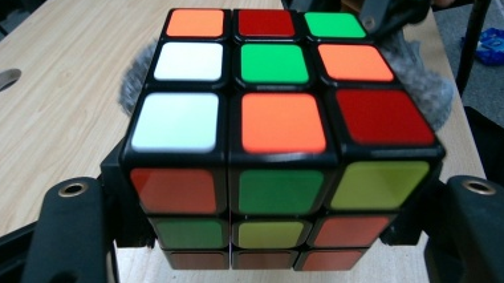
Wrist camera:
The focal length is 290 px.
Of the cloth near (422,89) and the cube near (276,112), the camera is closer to the cube.
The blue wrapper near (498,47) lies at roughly 118.7 centimeters from the camera.
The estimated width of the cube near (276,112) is 6.3 centimeters.
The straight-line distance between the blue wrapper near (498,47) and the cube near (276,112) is 159.6 centimeters.
